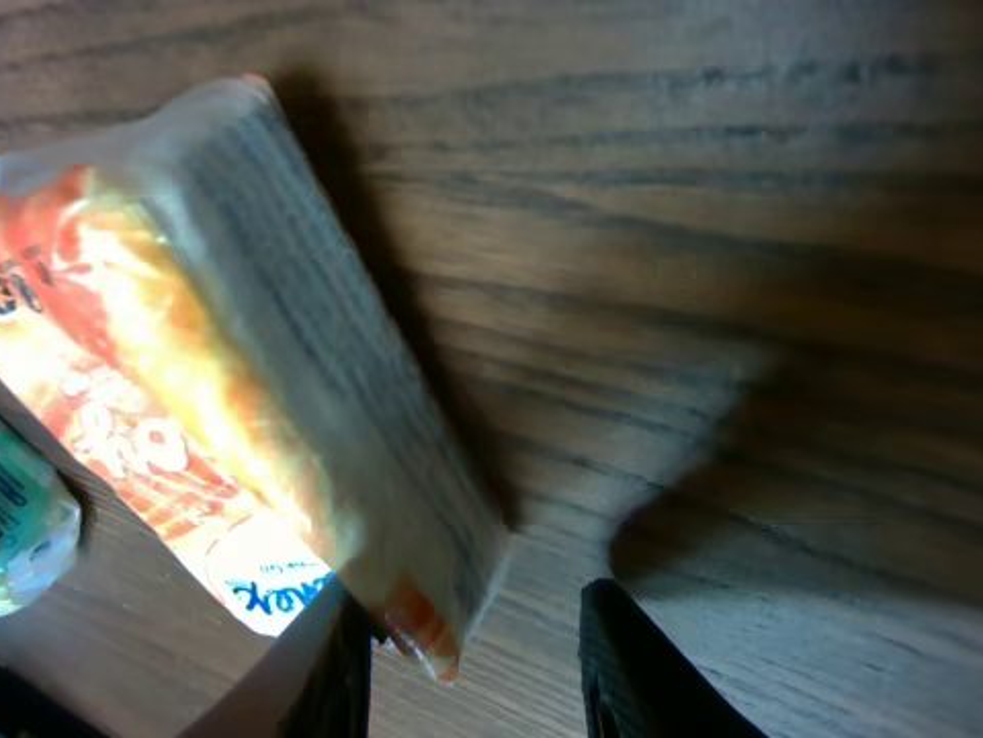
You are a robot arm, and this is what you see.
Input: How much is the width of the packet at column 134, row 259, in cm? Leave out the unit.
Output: 7.6
